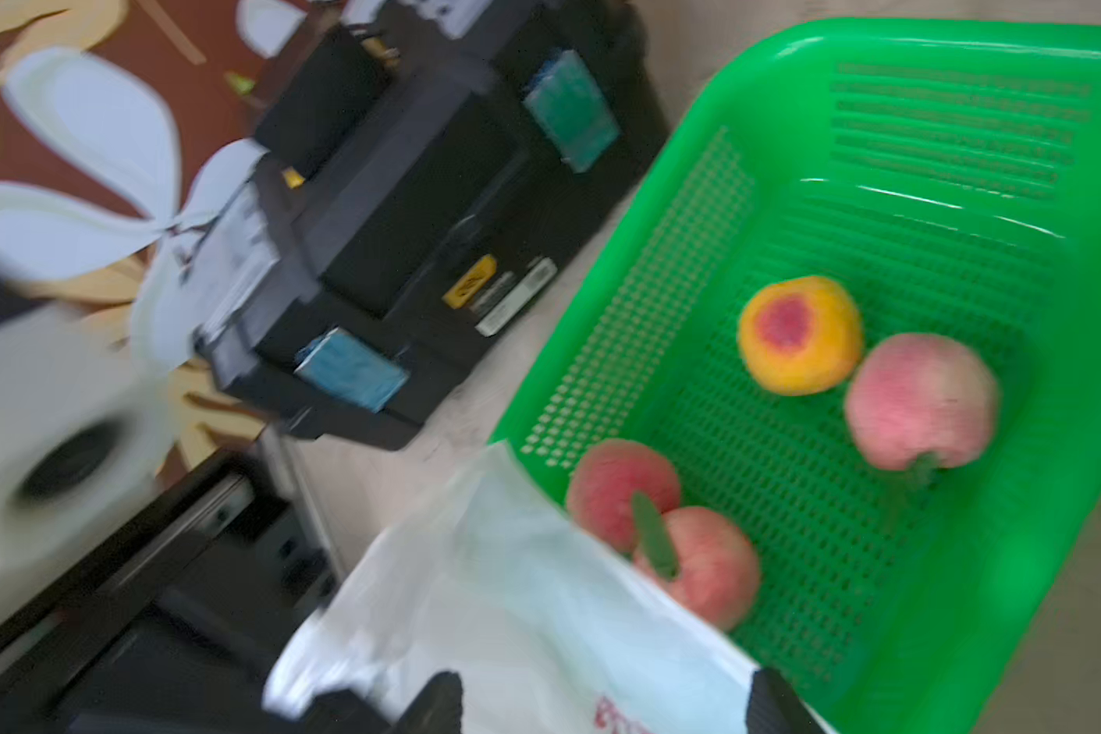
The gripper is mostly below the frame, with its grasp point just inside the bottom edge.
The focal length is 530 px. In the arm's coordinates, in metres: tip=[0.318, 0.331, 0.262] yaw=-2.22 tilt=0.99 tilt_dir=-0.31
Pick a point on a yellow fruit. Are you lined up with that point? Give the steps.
Yellow fruit: pixel (800, 319)
Where the gripper would land if lowered straight down: (805, 679)
Error right in the picture ≈ 0.033 m
Error up in the picture ≈ 0.170 m
Picture right, in the arm's axes = (cos(yaw), sin(yaw)) = (cos(-2.22), sin(-2.22)) = (-0.605, -0.797)
Picture up, in the arm's axes = (-sin(yaw), cos(yaw)) = (0.797, -0.605)
Move = error right × picture right + error up × picture up = 0.033 × (-0.605, -0.797) + 0.170 × (0.797, -0.605) = (0.116, -0.129) m
Goal = tip + move = (0.318, 0.331) + (0.116, -0.129) = (0.434, 0.202) m
Length of the move = √(0.116² + (-0.129)²) = 0.173 m
Lined up (within 0.02 m)? 0.173 ≥ 0.02, so no
